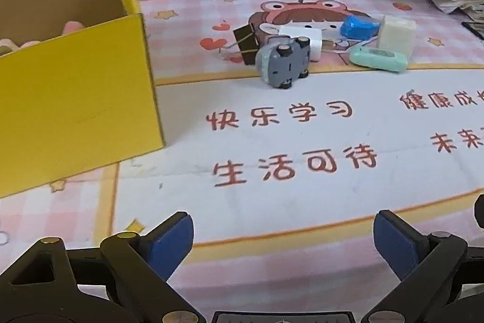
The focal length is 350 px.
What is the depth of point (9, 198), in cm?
21.8
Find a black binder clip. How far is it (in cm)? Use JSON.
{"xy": [245, 42], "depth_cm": 37.1}
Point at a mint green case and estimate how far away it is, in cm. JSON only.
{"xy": [378, 59], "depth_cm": 38.7}
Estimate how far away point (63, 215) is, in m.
0.217
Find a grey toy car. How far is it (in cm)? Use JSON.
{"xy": [284, 63], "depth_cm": 33.7}
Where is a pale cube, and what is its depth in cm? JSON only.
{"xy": [397, 35], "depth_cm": 38.8}
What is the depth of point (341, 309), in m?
0.191
